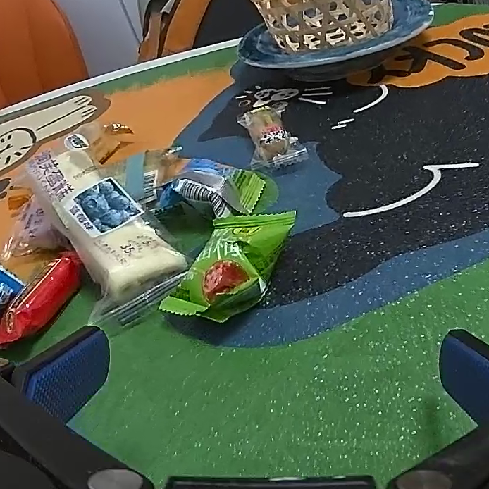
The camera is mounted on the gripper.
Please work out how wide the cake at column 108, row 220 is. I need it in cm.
Close to 4 centimetres.
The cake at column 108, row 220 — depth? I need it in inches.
Its depth is about 10 inches.
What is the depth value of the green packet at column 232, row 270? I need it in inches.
Around 9 inches.
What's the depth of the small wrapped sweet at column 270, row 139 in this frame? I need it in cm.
Depth: 31 centimetres.
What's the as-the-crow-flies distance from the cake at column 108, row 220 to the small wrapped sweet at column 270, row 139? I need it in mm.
107 millimetres
